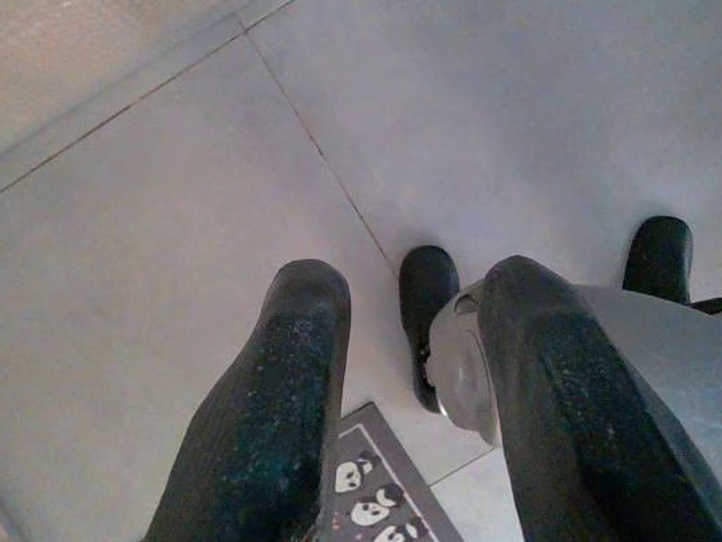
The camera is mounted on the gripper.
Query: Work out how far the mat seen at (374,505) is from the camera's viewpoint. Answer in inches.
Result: 26.5 inches
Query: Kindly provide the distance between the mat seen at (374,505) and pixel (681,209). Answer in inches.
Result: 20.2 inches
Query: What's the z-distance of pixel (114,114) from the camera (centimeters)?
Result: 62.0 centimeters
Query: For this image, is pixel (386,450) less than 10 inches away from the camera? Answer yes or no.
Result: no
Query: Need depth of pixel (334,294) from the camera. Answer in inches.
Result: 3.5 inches
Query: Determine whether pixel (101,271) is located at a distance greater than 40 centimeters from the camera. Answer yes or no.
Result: yes
